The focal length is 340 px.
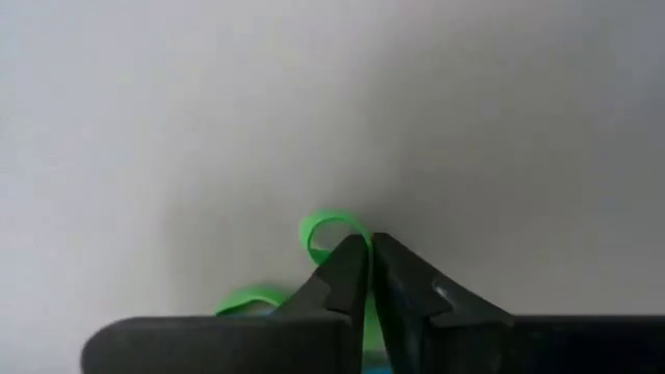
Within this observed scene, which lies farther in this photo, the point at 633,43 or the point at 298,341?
the point at 633,43

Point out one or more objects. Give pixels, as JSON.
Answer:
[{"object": "green rubber band", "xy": [331, 231]}]

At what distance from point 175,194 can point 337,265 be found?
0.061 meters

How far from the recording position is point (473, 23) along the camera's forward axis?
0.282 ft

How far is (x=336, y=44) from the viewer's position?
9.0 centimetres

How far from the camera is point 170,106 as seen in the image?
9.9cm

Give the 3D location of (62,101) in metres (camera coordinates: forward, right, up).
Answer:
(0.101, -0.083, 0.027)

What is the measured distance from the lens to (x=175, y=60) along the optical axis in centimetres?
9.5

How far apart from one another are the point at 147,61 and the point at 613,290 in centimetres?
15.8

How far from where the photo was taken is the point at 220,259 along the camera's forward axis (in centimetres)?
11.3

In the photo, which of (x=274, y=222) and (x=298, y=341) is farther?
(x=274, y=222)

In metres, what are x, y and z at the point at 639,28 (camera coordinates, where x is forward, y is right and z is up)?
(0.084, 0.076, 0.041)

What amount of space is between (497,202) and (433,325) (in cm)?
5.9

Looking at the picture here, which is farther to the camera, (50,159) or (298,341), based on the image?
(50,159)

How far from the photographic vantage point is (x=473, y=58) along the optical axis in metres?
0.089

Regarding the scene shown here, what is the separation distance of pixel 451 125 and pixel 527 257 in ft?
0.161

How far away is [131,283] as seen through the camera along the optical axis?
0.391 feet

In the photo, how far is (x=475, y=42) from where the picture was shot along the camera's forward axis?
8.7cm
